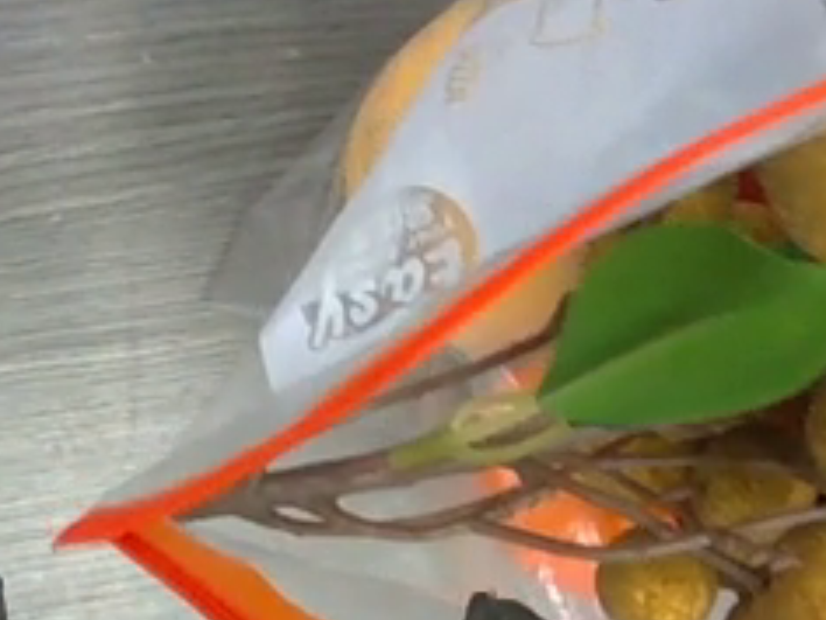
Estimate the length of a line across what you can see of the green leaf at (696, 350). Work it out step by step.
Real span: about 2.4 cm
Endpoints: (691, 420), (706, 225)
Span in pixels = sqrt((706 - 691)^2 + (420 - 225)^2) = 196 px
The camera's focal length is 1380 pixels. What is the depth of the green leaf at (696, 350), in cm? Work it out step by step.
Depth = focal length * real span / span in pixels = 1380 * 2.4 / 196 = 16.9 cm
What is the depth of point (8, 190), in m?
0.32
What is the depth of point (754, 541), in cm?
19.3
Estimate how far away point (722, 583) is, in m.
0.20
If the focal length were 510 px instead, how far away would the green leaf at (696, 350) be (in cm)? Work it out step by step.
Depth = focal length * real span / span in pixels = 510 * 2.4 / 196 = 6.2 cm
